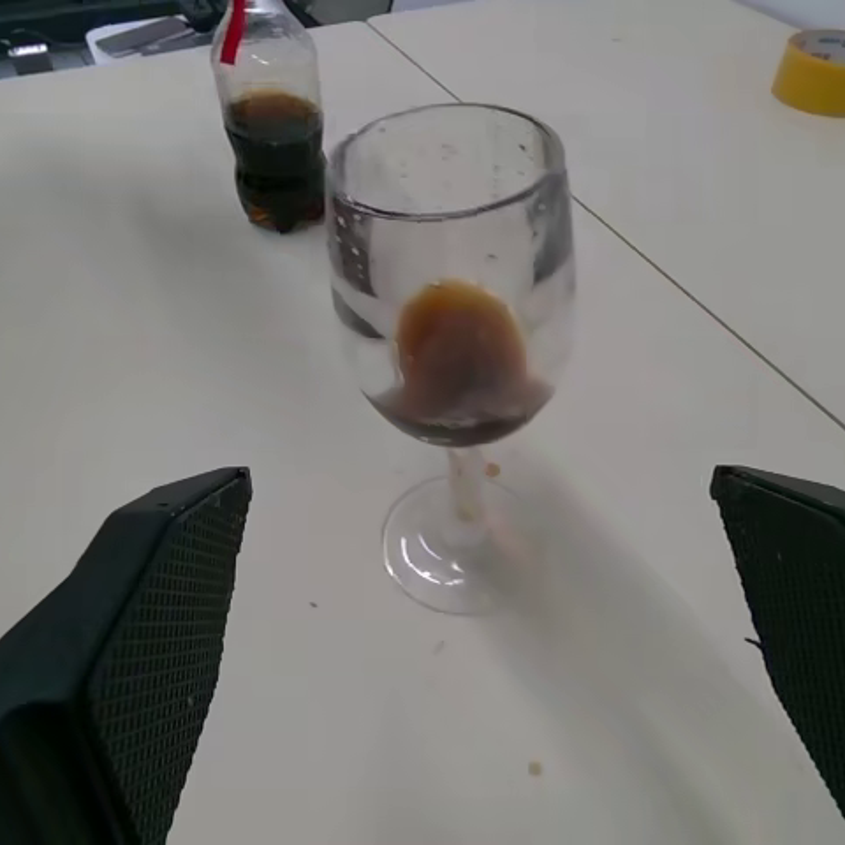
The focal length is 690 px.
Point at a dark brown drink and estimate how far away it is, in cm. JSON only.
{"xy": [273, 127], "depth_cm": 39.1}
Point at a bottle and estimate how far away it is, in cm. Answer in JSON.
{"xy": [266, 66], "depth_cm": 37.7}
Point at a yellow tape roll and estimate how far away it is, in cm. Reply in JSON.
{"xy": [837, 71], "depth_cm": 50.0}
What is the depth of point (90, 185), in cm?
48.1
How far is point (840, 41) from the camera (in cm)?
51.6
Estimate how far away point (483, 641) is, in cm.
24.9
